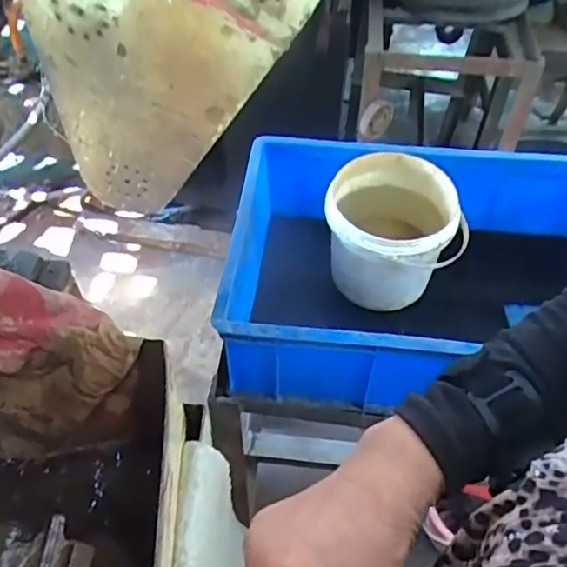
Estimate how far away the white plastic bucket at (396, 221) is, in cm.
73.9
